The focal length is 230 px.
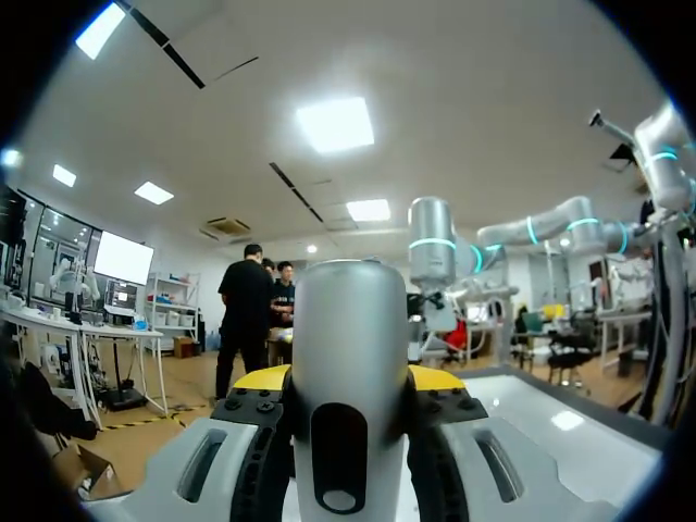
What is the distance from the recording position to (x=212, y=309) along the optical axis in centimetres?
454.1

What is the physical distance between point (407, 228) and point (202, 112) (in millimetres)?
3710

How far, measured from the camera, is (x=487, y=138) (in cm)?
181.0

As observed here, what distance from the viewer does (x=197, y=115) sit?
142.9 centimetres

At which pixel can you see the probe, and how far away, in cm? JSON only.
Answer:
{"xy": [349, 358], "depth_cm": 7.5}

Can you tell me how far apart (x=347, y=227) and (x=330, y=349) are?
13.761 feet

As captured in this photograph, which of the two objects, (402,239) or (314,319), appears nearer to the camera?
(314,319)

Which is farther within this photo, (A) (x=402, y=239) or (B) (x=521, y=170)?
(A) (x=402, y=239)

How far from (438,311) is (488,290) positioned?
1.697 m

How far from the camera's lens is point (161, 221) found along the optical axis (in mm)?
3350

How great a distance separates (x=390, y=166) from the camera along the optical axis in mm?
2475

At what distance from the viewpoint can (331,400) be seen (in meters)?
0.071

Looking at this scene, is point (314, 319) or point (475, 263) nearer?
point (314, 319)

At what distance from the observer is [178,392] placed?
5.664 feet

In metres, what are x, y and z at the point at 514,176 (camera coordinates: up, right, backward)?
(1.203, 2.112, -2.294)

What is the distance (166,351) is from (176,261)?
1890 mm

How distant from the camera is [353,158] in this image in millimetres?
2339

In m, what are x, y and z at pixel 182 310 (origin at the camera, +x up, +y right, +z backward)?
(-0.890, -3.633, -3.852)
